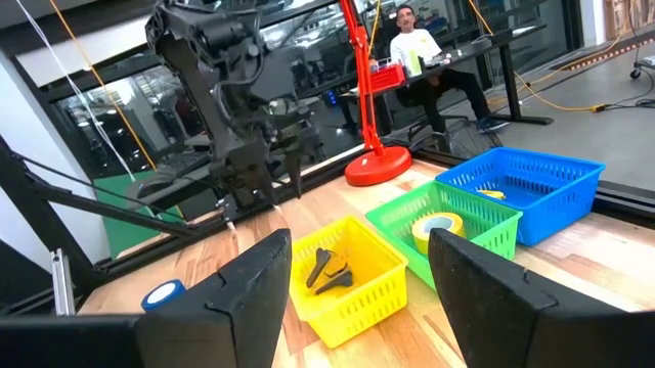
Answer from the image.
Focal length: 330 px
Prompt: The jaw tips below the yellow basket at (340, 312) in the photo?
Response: no

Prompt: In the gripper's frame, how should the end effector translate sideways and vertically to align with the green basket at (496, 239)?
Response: right: 6in / down: 4in

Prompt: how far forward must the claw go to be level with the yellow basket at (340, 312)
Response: approximately 6in

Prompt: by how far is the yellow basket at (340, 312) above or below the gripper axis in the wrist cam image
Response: down: 6in

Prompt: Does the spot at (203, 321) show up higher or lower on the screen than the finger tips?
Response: lower

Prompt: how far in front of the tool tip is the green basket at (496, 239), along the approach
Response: approximately 7in

